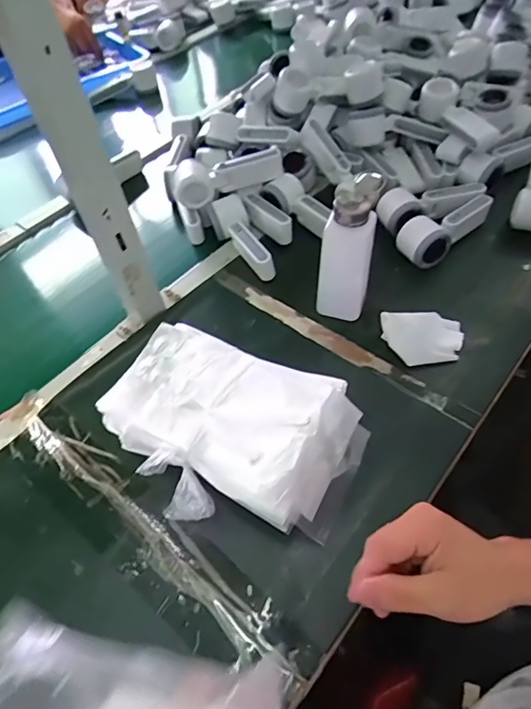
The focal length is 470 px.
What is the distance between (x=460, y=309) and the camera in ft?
2.125

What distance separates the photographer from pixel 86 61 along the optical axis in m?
1.159

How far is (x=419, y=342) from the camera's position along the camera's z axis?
584 mm

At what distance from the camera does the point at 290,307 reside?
25.47 inches

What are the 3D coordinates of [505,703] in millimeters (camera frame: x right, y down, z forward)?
(232, 336, 453)

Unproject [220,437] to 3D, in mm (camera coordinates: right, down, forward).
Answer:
(-45, 82, 466)

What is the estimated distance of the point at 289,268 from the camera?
0.709 meters

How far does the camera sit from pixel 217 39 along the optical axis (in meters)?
1.353

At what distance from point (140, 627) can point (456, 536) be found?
0.951 feet

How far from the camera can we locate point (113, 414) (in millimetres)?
488

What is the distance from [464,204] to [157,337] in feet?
1.626

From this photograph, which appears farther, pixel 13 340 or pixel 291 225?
pixel 13 340

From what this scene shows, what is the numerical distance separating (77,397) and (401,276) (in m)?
0.463

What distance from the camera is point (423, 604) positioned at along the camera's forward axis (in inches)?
12.52

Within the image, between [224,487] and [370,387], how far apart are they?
0.726ft

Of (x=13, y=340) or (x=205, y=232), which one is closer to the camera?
(x=205, y=232)

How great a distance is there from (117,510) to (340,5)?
44.54 inches

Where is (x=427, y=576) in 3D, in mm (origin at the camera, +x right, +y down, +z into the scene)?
(111, 152, 322)

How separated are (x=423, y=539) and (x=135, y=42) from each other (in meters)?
1.326

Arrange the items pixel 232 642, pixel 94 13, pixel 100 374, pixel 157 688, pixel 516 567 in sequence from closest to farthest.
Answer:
pixel 157 688 < pixel 516 567 < pixel 232 642 < pixel 100 374 < pixel 94 13

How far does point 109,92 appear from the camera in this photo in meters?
1.106

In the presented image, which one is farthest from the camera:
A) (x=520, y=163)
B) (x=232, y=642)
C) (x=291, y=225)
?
(x=520, y=163)

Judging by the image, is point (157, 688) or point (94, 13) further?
point (94, 13)
